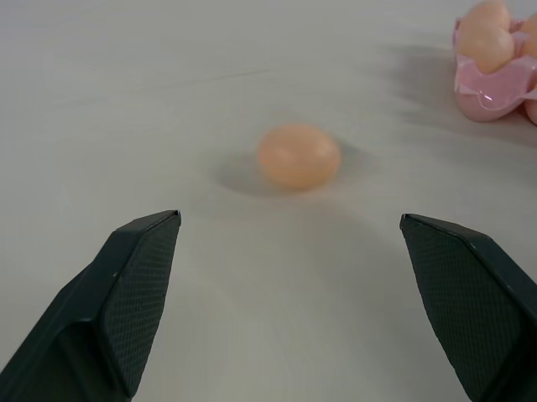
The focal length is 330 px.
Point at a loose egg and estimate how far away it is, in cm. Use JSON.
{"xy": [299, 156], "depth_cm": 18.6}
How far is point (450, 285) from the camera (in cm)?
7.7
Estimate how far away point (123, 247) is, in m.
0.069
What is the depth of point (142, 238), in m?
0.073
